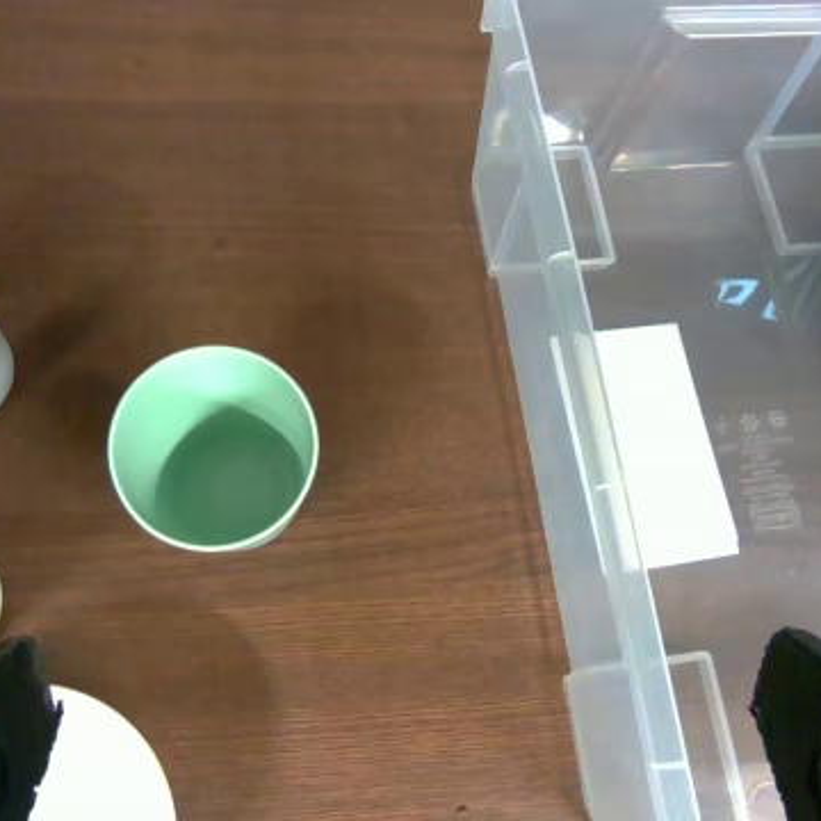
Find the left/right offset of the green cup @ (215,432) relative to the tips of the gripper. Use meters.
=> Left: 0.091 meters.
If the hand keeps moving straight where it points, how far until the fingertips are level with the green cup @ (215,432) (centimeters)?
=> 23.4 centimeters.
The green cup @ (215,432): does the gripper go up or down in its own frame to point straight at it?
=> Down.
